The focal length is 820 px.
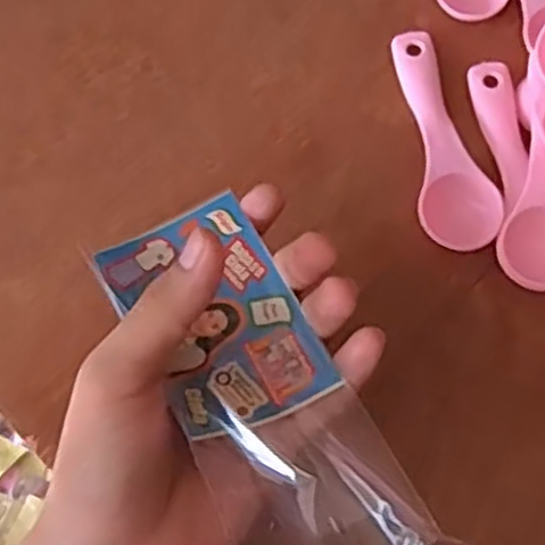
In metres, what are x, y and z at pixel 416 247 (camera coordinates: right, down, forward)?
(0.065, -0.011, 0.372)

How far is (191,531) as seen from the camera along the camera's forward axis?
28.2 centimetres

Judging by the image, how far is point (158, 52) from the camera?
414 millimetres

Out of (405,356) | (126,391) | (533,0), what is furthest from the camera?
(533,0)

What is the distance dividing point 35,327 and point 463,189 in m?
0.204

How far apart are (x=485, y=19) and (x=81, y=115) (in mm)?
208

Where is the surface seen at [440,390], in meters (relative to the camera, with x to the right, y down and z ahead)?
(0.073, 0.051, 0.362)

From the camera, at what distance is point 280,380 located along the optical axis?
0.297m

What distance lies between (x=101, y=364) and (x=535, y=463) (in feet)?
0.630

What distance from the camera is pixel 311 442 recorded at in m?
0.284

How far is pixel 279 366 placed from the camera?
0.300 m

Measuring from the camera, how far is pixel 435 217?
0.372m

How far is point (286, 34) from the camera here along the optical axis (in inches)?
16.38

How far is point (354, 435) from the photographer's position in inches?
11.23

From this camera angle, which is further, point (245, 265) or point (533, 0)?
point (533, 0)

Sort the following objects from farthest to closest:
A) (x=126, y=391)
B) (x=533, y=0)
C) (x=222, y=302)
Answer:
(x=533, y=0) > (x=222, y=302) > (x=126, y=391)

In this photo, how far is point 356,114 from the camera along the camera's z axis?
0.398 meters

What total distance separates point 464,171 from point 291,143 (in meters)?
0.084

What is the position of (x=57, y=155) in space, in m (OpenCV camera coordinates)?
(-0.105, -0.057, 0.400)

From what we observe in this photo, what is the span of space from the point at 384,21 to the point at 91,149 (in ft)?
0.532

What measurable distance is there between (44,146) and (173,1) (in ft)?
0.340

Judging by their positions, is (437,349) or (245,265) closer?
(245,265)
